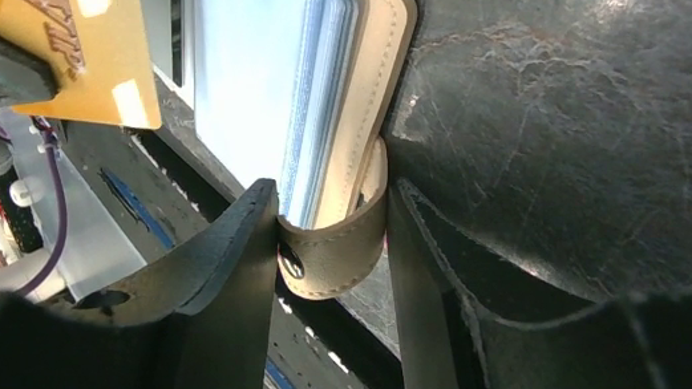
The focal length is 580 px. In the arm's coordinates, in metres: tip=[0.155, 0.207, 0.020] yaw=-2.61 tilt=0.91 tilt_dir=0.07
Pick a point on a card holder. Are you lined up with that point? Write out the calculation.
Card holder: at (339, 247)
Spot straight below the gripper: (355, 177)
Gap right in the image ≈ 0.013 m, after correcting for the viewing angle (in raw pixels, the point is left of the landing spot)
Gap up in the image ≈ -0.006 m
Image right, in the arm's axes = (cos(yaw), sin(yaw)) = (cos(-2.61), sin(-2.61)) = (-0.862, -0.507)
Image up, in the arm's axes = (-sin(yaw), cos(yaw)) = (0.507, -0.862)
Move = gap right × image right + gap up × image up = 0.013 × (-0.862, -0.507) + (-0.006) × (0.507, -0.862) = (-0.014, -0.001) m
Goal = tip + move = (0.155, 0.207) + (-0.014, -0.001) = (0.141, 0.206) m
Distance to move = √((-0.014)² + (-0.001)²) = 0.014 m
Lined up (within 0.02 m)? 0.014 < 0.02, so yes
